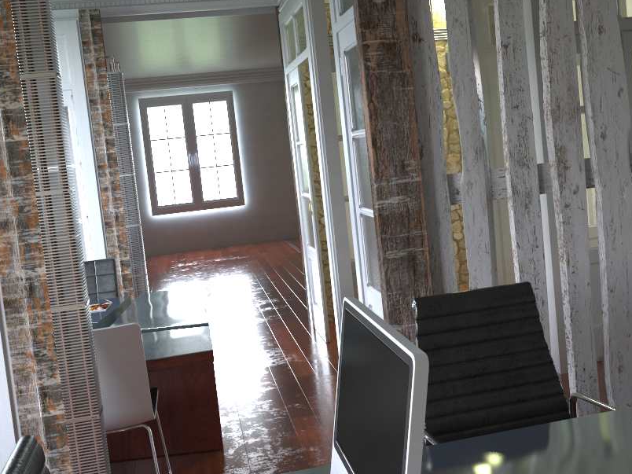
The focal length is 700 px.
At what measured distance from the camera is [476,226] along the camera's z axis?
2.64 metres

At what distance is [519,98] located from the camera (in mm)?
2615

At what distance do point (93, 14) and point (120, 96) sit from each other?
25.7 inches

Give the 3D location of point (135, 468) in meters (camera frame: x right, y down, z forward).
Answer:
(-0.93, 1.19, 3.67)

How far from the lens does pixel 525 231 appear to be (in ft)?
8.78

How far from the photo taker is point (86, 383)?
2451 mm

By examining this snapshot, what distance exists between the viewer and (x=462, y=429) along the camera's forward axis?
223 centimetres

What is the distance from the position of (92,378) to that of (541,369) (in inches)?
60.2

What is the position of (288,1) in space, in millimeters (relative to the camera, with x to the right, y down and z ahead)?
(-216, -1816, 5286)

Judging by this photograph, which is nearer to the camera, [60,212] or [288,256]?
[60,212]

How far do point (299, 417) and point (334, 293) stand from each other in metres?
1.06

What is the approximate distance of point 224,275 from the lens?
30.3 feet

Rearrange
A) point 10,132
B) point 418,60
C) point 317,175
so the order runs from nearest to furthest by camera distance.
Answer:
point 10,132 < point 418,60 < point 317,175

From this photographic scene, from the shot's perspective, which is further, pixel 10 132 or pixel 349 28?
pixel 349 28

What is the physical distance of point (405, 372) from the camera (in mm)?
1101

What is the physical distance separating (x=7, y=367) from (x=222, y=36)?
6536mm

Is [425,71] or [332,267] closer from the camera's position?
[425,71]

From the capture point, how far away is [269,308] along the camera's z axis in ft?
23.0

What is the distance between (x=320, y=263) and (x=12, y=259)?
331cm

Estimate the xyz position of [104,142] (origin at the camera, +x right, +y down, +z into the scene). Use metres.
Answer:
(-1.64, -0.73, 5.38)

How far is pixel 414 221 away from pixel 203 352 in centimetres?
129

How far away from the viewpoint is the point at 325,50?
468 centimetres

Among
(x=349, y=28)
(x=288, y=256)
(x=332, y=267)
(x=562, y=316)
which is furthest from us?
(x=288, y=256)
